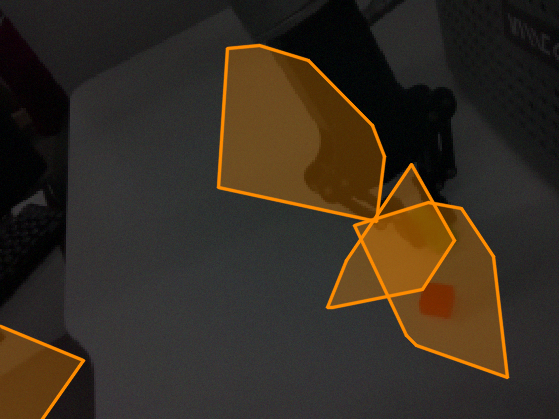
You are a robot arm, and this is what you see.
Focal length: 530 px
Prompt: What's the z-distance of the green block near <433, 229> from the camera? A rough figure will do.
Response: Roughly 12 inches

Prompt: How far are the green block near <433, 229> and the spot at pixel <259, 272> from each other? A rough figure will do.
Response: Roughly 5 inches

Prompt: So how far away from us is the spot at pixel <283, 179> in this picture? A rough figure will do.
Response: Roughly 16 inches

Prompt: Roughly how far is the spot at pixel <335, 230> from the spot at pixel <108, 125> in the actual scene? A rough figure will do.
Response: Roughly 13 inches

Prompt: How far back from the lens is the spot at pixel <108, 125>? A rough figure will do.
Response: Roughly 22 inches

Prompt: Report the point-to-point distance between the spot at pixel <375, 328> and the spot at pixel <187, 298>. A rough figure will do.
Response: Roughly 5 inches

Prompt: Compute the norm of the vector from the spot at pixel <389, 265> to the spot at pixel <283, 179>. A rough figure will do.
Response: Roughly 5 inches

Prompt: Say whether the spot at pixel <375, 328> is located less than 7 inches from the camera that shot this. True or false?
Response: False

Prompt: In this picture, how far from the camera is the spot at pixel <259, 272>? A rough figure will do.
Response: Roughly 14 inches

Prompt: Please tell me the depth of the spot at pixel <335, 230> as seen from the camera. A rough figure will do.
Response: Roughly 14 inches

